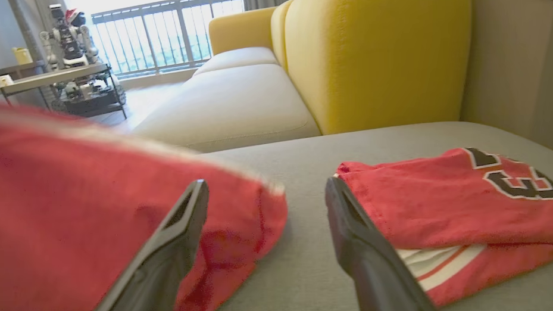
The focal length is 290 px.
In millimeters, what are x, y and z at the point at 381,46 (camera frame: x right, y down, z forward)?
(219, -227, 628)

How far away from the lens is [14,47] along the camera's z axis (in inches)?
113.58

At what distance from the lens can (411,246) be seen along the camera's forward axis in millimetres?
253

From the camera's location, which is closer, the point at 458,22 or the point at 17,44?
the point at 458,22

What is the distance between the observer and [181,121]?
823 millimetres

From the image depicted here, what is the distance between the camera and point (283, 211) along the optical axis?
11.69 inches

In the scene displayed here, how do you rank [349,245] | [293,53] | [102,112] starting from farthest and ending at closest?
[102,112] → [293,53] → [349,245]

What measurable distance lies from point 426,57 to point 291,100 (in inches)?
15.40

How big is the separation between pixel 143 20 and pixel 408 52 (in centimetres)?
405.0

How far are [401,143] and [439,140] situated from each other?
0.065 metres

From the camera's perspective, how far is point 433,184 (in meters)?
0.303

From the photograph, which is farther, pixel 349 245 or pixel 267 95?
pixel 267 95

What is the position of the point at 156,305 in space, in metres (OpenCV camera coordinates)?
(-0.028, 0.035, 0.066)

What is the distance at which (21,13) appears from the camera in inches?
111.92

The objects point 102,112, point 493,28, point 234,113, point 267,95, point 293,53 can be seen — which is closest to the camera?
point 493,28

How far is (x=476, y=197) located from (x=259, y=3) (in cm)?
380.3

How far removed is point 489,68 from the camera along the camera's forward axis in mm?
618

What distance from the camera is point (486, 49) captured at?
0.616 meters

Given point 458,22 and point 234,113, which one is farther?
point 234,113

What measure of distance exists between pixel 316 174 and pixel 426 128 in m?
0.278

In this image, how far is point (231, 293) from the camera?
9.87 inches

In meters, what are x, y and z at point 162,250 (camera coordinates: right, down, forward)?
(-0.031, 0.026, 0.077)
